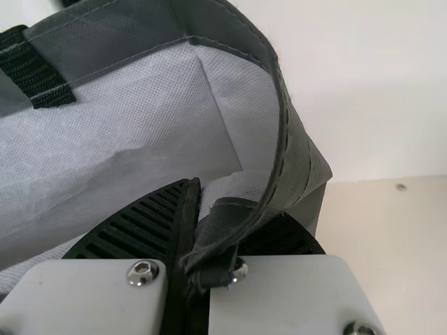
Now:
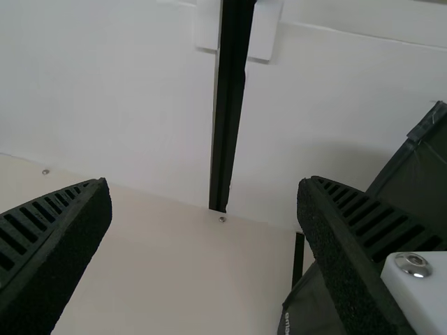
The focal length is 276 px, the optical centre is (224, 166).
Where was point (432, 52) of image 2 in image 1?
out of view
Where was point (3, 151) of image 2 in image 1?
out of view
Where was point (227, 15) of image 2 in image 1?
out of view
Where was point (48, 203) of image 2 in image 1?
on the gripper
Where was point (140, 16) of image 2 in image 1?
out of view
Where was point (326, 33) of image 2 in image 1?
out of view
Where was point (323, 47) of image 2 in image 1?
out of view
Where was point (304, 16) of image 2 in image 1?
out of view
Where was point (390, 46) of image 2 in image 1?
out of view
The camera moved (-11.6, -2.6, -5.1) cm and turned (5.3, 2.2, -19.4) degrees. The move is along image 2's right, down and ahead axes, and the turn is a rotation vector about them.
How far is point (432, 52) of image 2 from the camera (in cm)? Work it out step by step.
In image 1: out of view, so can't triangulate
Depth ≈ 30.2 cm
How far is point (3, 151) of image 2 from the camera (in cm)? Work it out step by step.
In image 1: out of view, so can't triangulate
Depth ≈ 67.3 cm
